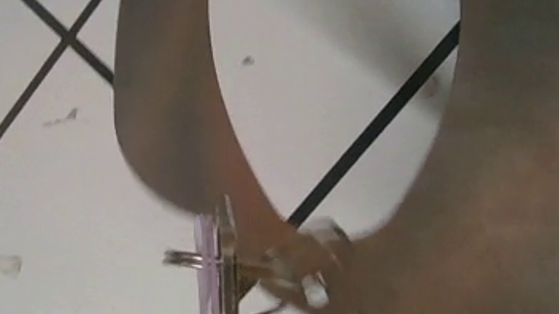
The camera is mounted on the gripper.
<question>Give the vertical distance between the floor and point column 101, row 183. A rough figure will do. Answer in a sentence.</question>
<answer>Relative to the floor, the height of point column 101, row 183 is 0 cm.</answer>
